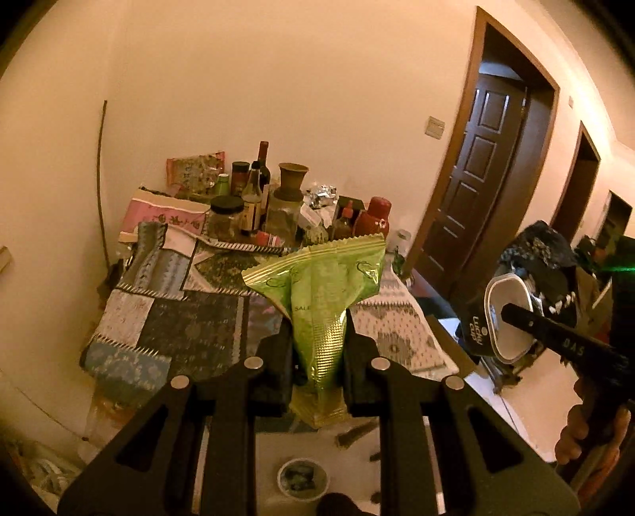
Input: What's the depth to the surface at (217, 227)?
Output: 23 inches
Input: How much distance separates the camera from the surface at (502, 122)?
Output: 47 inches
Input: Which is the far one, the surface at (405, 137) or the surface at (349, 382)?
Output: The surface at (405, 137)
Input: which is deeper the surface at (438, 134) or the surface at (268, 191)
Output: The surface at (438, 134)
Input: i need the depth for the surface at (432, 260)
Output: 80 inches
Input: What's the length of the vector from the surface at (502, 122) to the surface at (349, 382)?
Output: 79 inches
